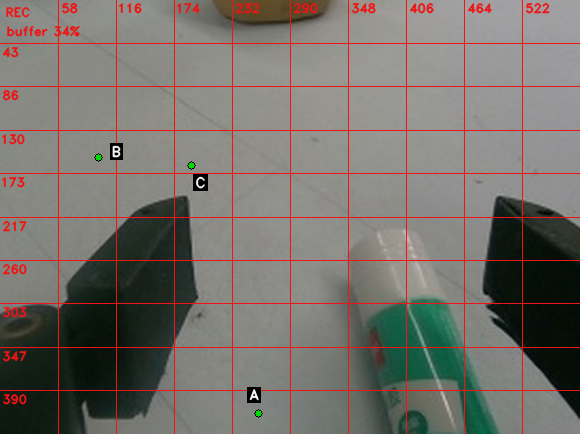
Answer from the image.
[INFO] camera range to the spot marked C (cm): 20
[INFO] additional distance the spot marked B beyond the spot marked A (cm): 7
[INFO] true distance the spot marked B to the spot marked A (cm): 14
